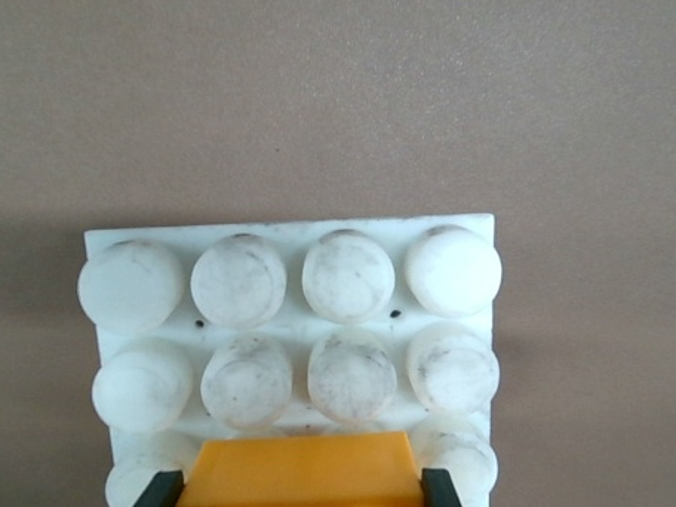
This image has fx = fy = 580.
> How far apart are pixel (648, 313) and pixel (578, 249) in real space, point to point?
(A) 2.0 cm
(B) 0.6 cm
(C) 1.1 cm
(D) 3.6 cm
(D)
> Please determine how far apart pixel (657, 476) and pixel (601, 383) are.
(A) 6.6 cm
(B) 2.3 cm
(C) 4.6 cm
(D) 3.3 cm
(C)
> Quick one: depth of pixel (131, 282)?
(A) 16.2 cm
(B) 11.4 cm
(A)
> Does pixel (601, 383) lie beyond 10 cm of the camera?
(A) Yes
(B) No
(A)
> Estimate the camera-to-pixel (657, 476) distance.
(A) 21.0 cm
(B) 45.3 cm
(A)
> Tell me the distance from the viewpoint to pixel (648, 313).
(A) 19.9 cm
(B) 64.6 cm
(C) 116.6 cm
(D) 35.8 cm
(A)
